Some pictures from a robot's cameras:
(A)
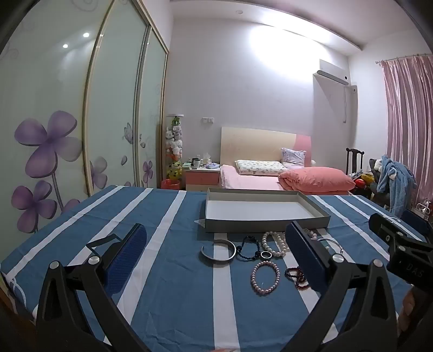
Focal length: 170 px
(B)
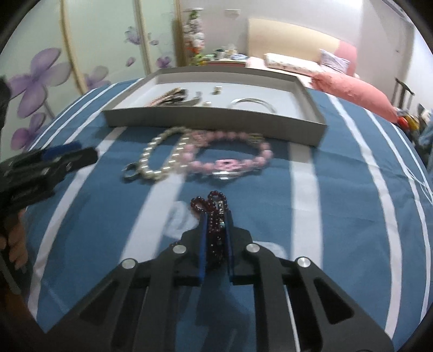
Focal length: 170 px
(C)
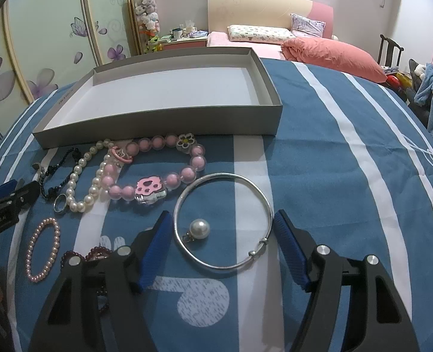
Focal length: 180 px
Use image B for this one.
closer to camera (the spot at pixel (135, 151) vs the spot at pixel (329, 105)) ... The spot at pixel (135, 151).
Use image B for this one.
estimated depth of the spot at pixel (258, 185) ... 0.15 m.
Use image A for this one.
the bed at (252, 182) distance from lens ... 1.79 m.
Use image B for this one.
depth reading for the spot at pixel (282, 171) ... 0.16 m.
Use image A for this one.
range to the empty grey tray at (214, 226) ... 0.35 m.
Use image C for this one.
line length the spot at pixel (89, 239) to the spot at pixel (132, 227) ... 0.04 m.
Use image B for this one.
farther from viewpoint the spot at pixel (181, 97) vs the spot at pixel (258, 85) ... The spot at pixel (258, 85).
